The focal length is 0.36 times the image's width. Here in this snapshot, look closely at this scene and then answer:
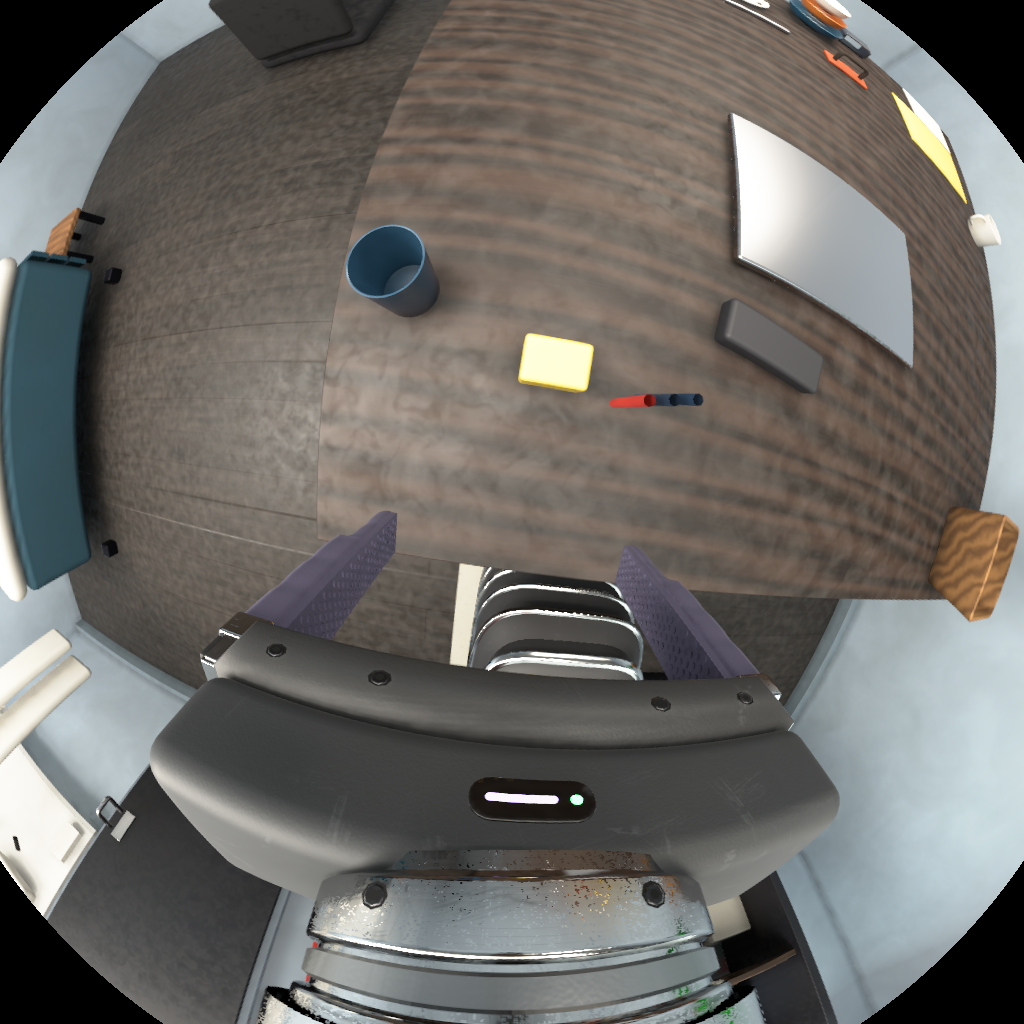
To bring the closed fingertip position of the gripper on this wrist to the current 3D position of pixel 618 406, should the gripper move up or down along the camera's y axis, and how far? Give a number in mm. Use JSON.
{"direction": "up", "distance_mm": 123}

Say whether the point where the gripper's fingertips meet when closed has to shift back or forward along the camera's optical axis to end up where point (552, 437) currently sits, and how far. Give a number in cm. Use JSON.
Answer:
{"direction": "forward", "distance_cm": 21.0}

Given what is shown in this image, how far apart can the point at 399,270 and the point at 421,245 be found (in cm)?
10.9

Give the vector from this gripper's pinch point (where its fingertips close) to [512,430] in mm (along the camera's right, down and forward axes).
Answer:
(2, -113, 207)

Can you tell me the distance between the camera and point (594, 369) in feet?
1.30

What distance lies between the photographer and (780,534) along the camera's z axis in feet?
1.49

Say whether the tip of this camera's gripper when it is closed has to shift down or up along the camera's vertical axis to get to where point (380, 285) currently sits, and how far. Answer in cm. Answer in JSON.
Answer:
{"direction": "up", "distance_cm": 27.2}

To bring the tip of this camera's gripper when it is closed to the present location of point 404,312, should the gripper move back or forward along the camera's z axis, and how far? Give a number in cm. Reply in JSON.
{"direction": "forward", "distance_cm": 13.9}

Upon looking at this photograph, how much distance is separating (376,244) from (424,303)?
8.4 cm

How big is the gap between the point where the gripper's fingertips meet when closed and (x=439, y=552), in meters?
0.26

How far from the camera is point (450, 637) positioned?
4.449 feet

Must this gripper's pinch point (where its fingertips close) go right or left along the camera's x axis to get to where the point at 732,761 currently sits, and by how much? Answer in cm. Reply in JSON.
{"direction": "right", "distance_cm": 4.3}

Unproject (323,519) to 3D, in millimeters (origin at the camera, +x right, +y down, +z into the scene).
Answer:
(-244, 10, 442)

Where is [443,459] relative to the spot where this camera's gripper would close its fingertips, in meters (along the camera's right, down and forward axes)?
(-0.078, -0.081, 0.216)

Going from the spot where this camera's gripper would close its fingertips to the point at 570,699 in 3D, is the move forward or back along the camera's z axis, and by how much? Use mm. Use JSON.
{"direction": "back", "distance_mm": 139}

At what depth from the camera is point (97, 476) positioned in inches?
45.18

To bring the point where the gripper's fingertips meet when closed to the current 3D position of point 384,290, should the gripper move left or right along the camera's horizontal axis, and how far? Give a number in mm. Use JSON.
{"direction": "left", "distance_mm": 144}

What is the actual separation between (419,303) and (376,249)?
0.07 m

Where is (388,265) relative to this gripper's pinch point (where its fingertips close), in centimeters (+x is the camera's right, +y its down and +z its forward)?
(-13.3, -29.0, 12.3)

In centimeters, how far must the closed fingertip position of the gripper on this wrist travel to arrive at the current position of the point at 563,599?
55.4
